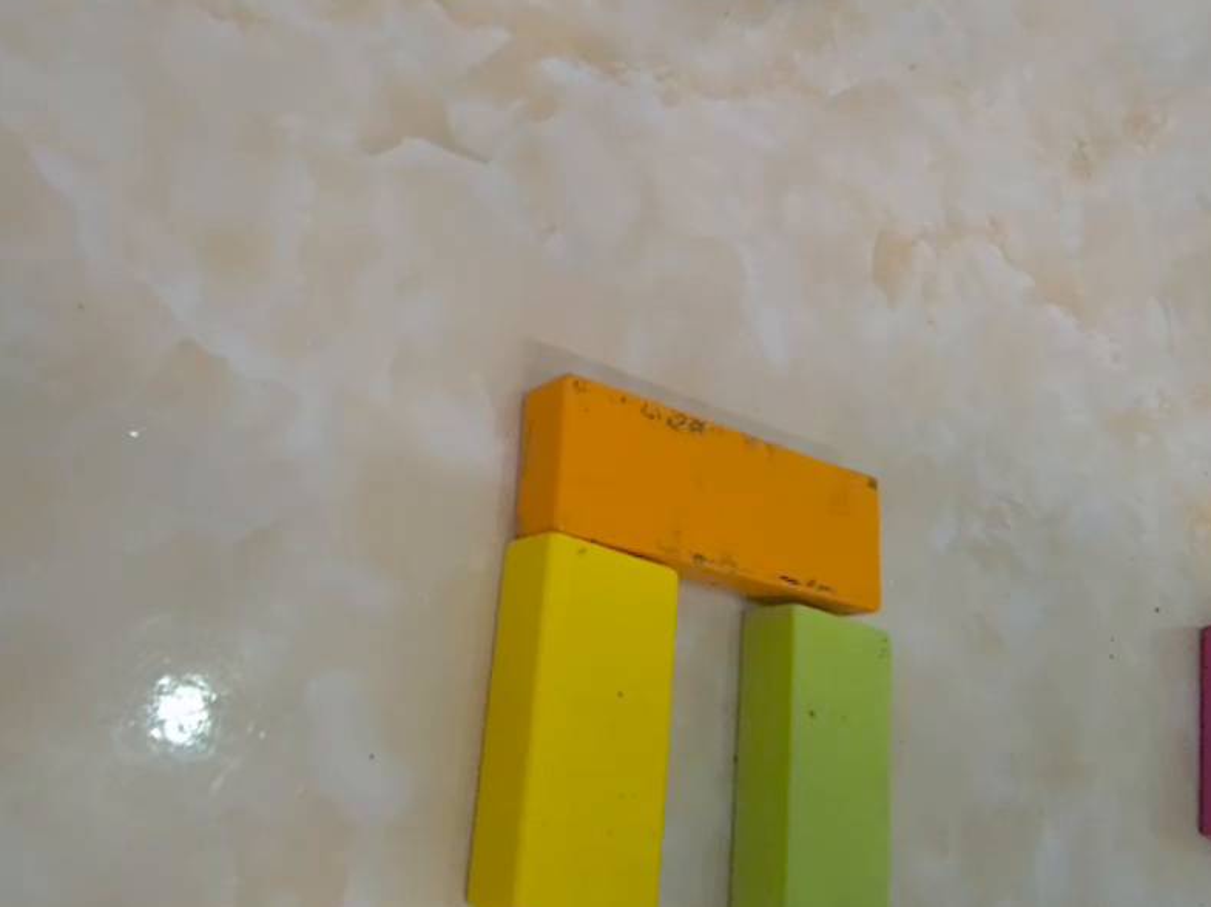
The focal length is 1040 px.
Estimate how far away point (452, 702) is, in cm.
18.0
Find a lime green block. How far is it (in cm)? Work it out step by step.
Position in the image: (809, 773)
Opposite edges: (735, 773), (891, 777)
Size in pixels = √((891 − 735)² + (777 − 773)²) = 156 px
Real size ≈ 3.3 cm
Distance = focal length × real size / size in pixels = 1040 × 3.3 / 156 = 22.0 cm
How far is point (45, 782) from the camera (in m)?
0.145
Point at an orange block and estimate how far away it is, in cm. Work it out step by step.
Position in the image: (698, 491)
Opposite edges: (683, 576), (723, 425)
Size in pixels = √((723 − 683)² + (576 − 425)²) = 156 px
Real size ≈ 3.0 cm
Distance = focal length × real size / size in pixels = 1040 × 3.0 / 156 = 20.0 cm
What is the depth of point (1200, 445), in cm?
33.9
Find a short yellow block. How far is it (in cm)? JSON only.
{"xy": [570, 735], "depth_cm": 17.4}
